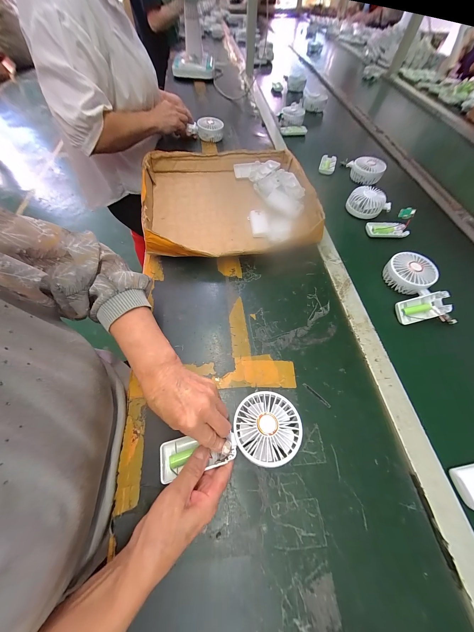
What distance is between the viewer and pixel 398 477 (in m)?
0.288

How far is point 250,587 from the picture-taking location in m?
0.236

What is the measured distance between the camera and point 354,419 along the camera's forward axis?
0.322m

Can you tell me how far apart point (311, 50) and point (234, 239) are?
5.673ft

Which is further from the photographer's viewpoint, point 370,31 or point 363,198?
point 370,31

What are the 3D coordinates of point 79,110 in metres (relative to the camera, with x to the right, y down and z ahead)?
(-0.338, -0.443, 0.449)

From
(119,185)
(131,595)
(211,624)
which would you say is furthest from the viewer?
(119,185)

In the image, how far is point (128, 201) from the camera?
2.438 ft

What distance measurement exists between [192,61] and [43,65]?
0.726m

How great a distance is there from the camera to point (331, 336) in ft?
1.278

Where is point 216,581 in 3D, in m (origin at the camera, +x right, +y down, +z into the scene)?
(-0.024, 0.304, 0.239)

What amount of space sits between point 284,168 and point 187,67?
31.44 inches

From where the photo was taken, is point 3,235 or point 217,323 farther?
point 217,323

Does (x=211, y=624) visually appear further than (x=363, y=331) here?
No

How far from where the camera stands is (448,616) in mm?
230

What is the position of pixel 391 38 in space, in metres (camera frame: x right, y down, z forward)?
(0.788, -1.411, 1.064)

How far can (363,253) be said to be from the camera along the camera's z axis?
0.625 metres

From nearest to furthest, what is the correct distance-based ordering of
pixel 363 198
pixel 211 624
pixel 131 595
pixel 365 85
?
pixel 131 595 → pixel 211 624 → pixel 363 198 → pixel 365 85

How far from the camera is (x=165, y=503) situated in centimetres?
21.2

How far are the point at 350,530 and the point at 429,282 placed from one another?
43.1 cm

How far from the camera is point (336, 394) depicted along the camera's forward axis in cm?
34.0

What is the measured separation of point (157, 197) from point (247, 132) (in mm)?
462

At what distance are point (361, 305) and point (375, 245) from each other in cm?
29.3
